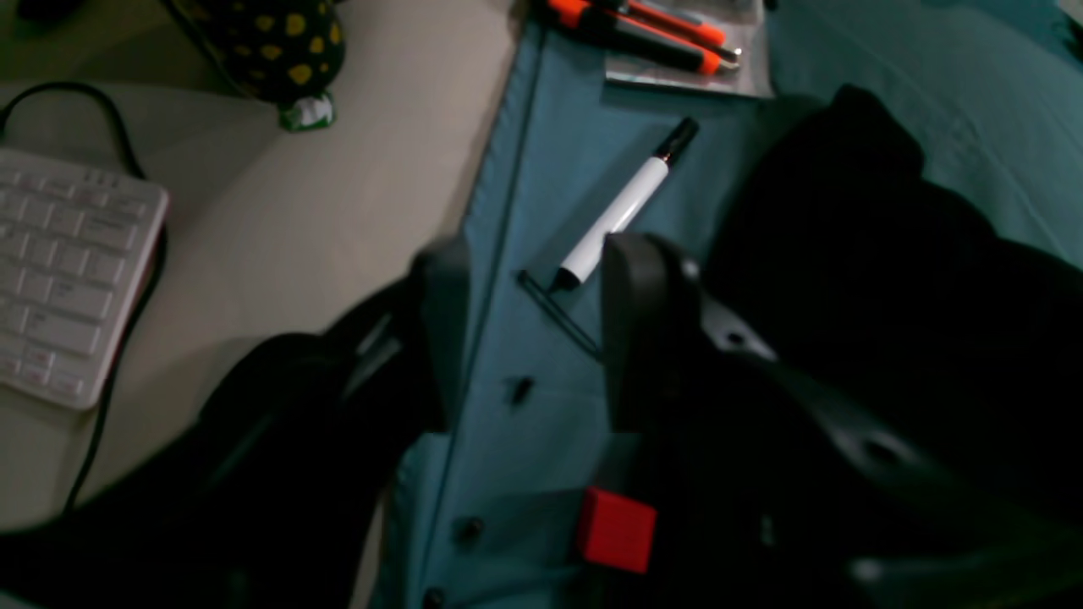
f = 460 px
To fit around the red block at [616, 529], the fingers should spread 3.6 cm.
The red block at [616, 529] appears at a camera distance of 22.2 cm.
